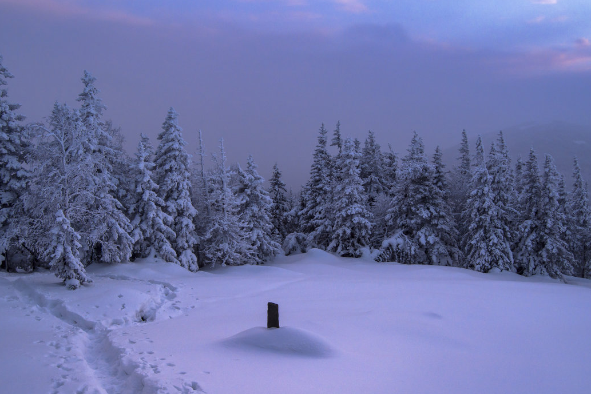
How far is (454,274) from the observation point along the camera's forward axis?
2277cm

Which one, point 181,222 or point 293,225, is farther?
point 293,225

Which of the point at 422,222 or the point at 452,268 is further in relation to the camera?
the point at 422,222

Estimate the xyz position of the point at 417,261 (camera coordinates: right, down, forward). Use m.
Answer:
(10.82, 5.69, 31.65)

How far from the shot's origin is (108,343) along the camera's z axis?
8519 mm

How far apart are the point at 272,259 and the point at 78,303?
22272 millimetres

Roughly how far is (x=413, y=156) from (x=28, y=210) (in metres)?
28.1

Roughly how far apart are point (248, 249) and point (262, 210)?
3.86m

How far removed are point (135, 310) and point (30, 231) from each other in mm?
7816

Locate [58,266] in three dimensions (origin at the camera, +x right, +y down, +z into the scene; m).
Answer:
(-10.55, 3.08, 15.92)

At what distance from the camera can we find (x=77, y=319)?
11169 mm

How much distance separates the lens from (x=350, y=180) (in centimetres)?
3270

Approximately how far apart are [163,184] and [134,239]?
17.0 ft

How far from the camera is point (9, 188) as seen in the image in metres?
21.9

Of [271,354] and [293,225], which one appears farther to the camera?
[293,225]

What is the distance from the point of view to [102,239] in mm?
20215

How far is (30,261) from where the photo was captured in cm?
2408

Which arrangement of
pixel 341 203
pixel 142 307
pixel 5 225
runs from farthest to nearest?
1. pixel 341 203
2. pixel 5 225
3. pixel 142 307

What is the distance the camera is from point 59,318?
1158 centimetres

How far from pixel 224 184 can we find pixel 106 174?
9.67m

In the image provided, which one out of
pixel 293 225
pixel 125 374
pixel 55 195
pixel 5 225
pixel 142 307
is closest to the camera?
pixel 125 374

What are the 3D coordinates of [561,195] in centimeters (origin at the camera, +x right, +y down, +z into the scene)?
(2965, -19, 3978)

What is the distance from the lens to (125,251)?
22685 millimetres
